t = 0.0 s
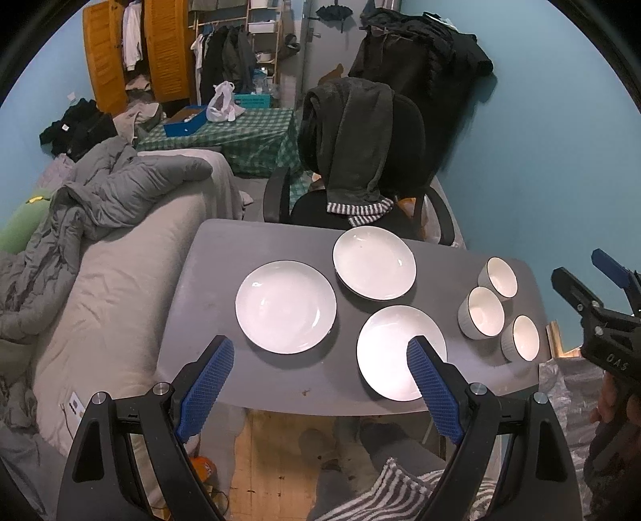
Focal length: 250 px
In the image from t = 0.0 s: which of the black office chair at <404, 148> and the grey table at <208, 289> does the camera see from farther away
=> My answer is the black office chair.
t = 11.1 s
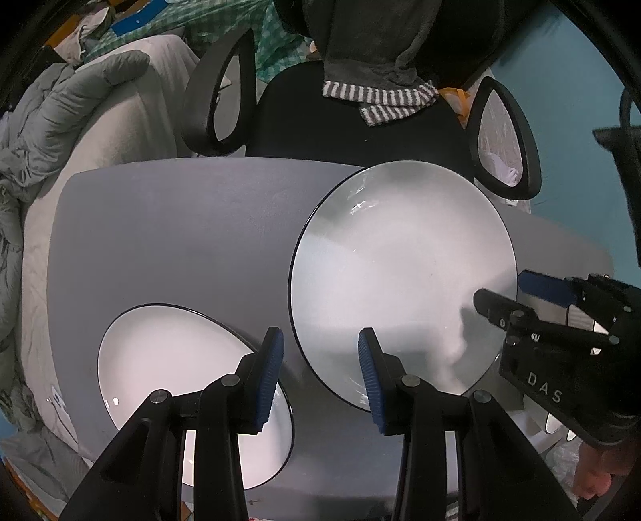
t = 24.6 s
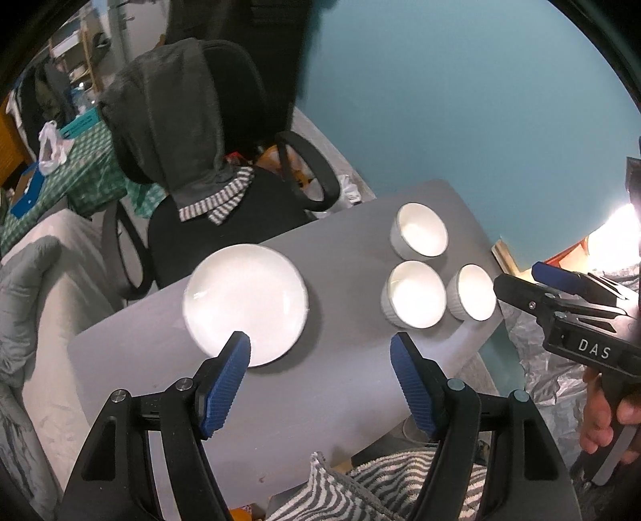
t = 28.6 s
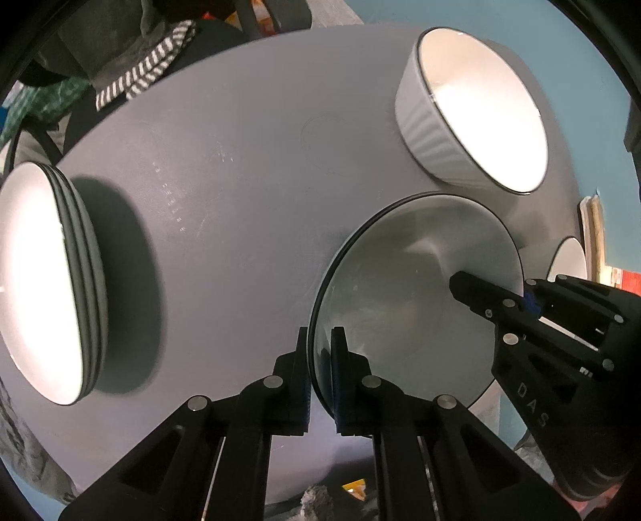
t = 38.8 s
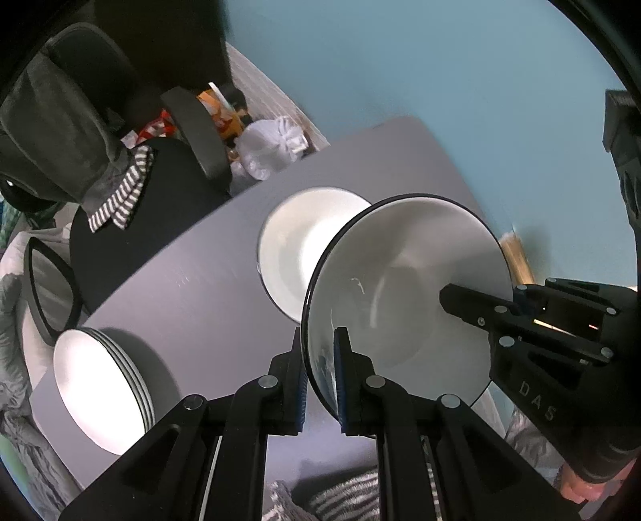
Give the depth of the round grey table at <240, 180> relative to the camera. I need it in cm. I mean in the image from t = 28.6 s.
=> That's 12.4 cm.
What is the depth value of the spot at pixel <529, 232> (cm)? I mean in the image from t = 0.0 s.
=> Approximately 50.5 cm.
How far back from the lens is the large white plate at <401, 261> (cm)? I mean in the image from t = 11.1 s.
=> About 16.6 cm from the camera.
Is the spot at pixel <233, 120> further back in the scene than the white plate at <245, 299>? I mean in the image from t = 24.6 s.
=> yes
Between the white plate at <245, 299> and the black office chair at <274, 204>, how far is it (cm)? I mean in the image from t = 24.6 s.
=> Close to 40.2 cm.
